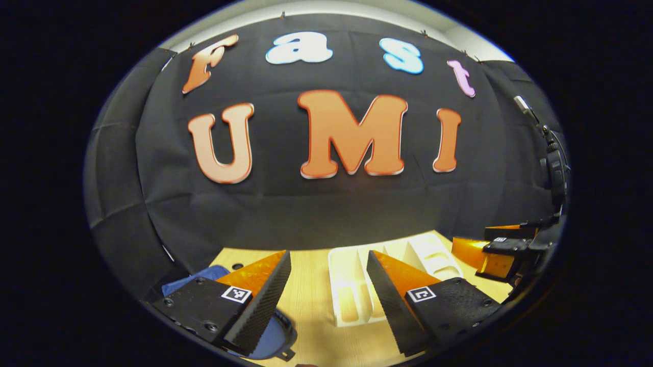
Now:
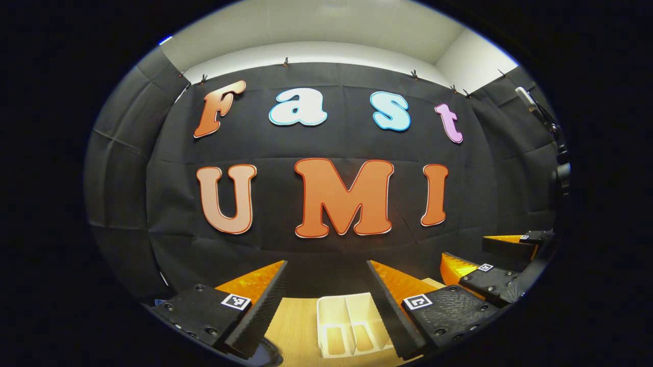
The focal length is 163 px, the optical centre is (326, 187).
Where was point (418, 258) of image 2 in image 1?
[429, 205]
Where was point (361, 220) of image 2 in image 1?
[372, 157]
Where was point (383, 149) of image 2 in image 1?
[396, 87]
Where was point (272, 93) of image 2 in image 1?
[268, 39]
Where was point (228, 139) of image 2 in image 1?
[221, 83]
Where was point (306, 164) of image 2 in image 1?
[311, 97]
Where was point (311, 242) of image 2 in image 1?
[318, 183]
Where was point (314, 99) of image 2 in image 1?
[316, 40]
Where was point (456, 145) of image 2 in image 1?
[468, 98]
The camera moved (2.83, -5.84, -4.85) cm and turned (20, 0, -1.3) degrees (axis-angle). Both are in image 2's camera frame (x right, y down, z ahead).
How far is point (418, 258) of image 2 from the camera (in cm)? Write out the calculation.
Same point in image 1: (429, 205)
Lens distortion: too large to triangulate
Depth by eye ≈ 60.6 cm
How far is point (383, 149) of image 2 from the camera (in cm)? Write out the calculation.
Same point in image 1: (396, 87)
Lens distortion: too large to triangulate
Depth by eye ≈ 60.7 cm
